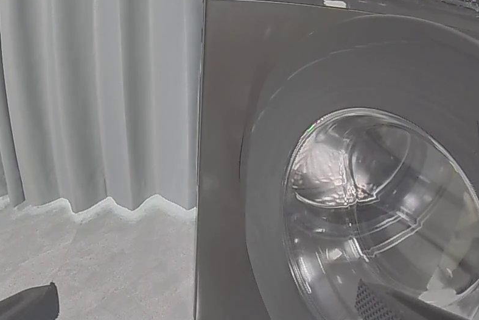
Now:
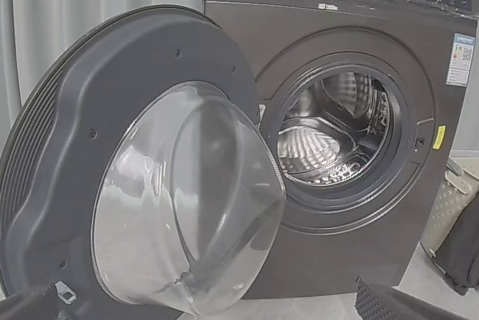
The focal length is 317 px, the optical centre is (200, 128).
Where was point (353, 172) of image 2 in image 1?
[370, 193]
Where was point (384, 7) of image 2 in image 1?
[414, 7]
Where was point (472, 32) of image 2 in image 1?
out of view
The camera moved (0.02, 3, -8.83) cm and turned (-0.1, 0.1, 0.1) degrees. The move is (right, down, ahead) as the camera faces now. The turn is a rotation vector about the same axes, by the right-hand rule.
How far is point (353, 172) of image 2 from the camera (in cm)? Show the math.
Match in image 1: (370, 193)
Lens distortion: too large to triangulate
Estimated depth ≈ 74.3 cm
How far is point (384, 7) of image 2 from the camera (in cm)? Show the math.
Match in image 1: (414, 7)
Lens distortion: too large to triangulate
Estimated depth ≈ 52.2 cm
